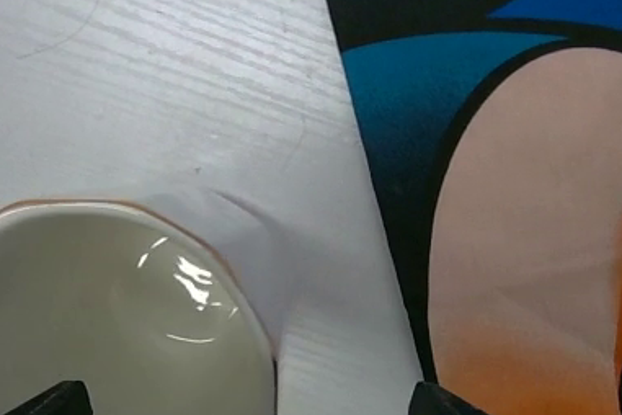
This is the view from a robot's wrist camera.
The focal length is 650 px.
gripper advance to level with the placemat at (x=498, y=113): 110 mm
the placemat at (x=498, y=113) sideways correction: Right: 85 mm
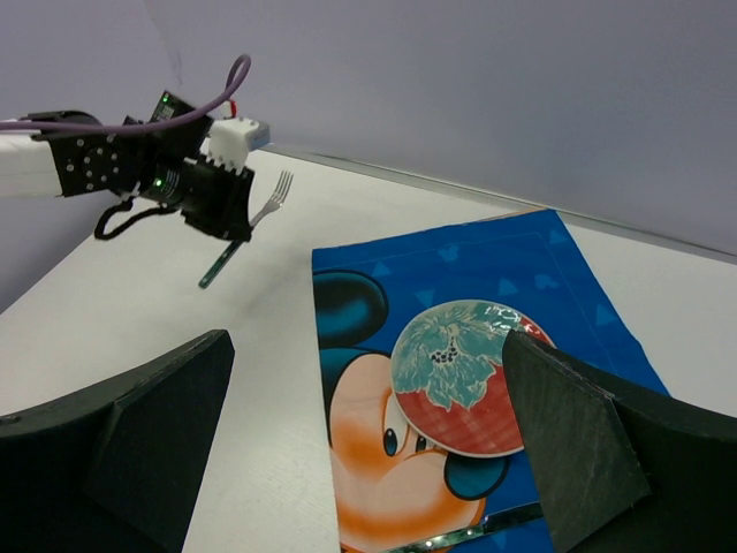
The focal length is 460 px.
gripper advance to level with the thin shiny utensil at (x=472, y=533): 23 mm
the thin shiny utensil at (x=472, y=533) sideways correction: Right: 113 mm
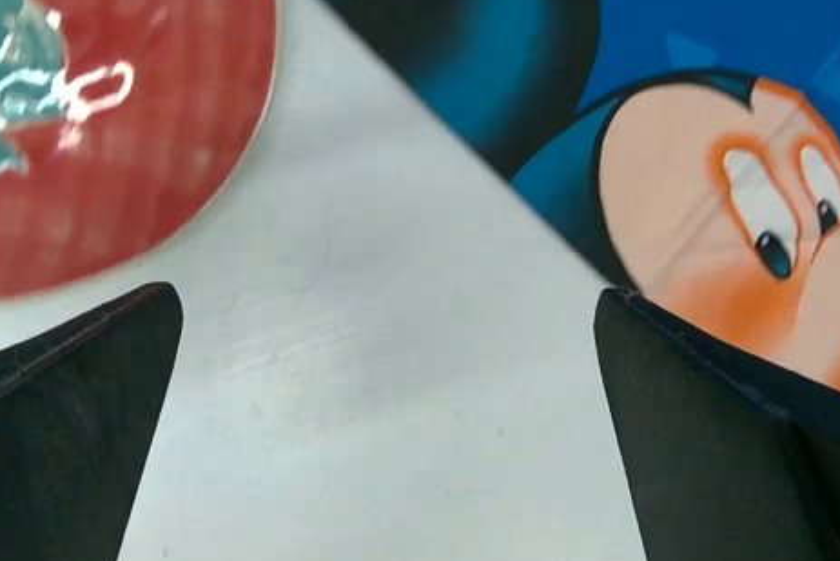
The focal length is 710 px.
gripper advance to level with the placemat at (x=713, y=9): 227 mm
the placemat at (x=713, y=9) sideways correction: Right: 156 mm
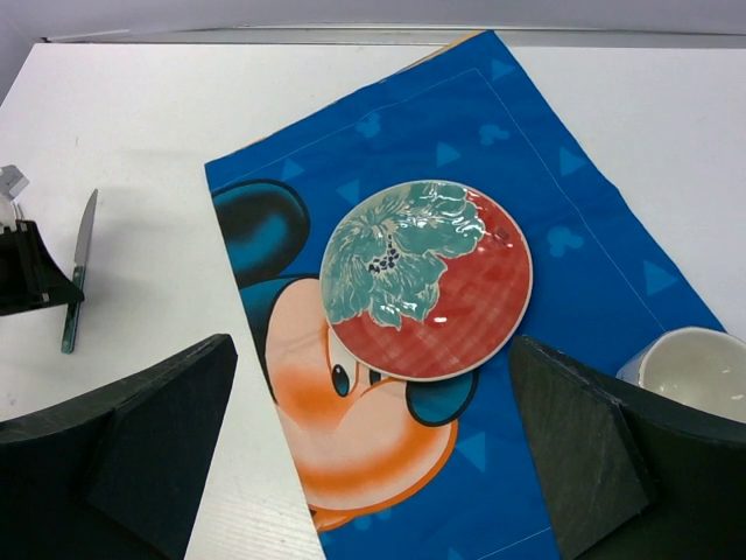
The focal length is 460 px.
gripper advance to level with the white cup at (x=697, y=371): 90 mm
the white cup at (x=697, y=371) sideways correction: Right: 245 mm
